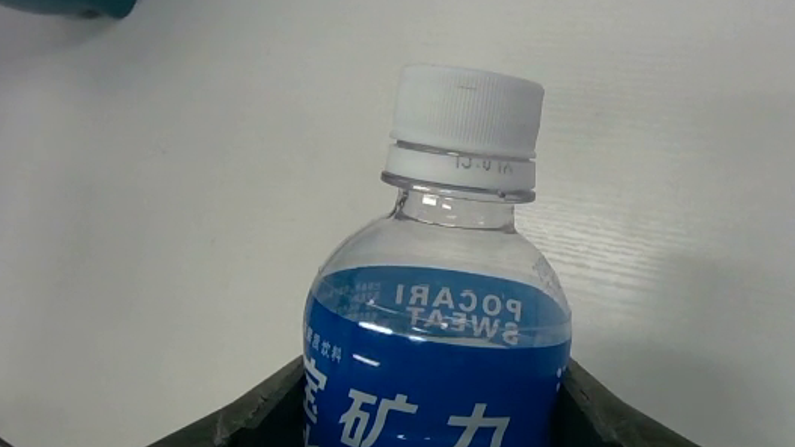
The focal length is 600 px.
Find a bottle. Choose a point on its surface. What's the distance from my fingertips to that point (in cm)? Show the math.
Where the fingertips would meet: pixel (433, 364), depth ≈ 14.9 cm
Bottle: pixel (439, 320), depth ≈ 10.4 cm
Forward = object depth - fingertip depth = 10.4 - 14.9 = -4.5 cm
Right of the fingertips ≈ 0.3 cm
Down from the fingertips ≈ -1.3 cm
Total distance = sqrt(forward^2 + right^2 + down^2) = sqrt((-4.5)^2 + 0.3^2 + (-1.3)^2) = 4.7 cm
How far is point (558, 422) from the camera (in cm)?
12.0
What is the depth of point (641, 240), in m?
0.242
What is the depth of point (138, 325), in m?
0.383
